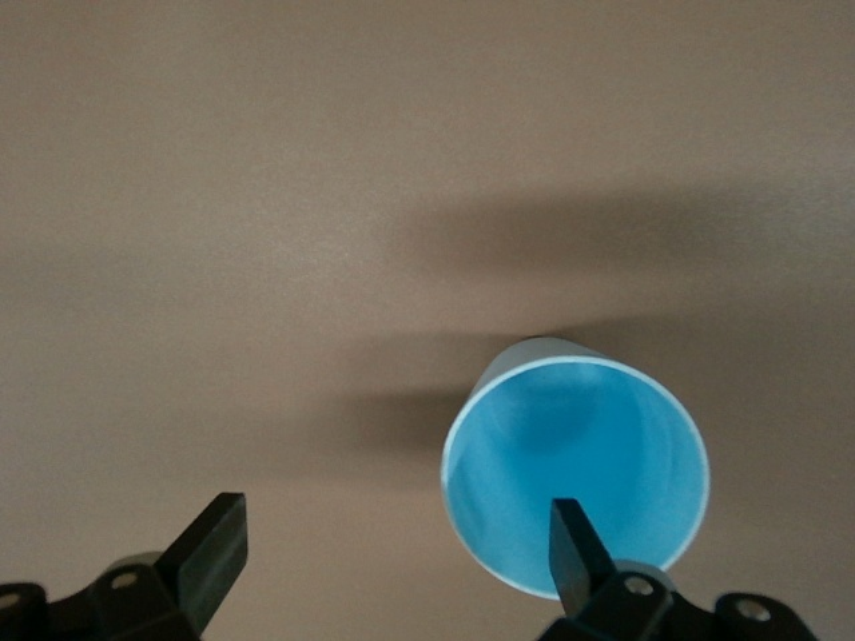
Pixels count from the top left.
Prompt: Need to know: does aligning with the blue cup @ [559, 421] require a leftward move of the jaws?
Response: No.

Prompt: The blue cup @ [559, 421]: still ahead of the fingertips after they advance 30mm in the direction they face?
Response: Yes.

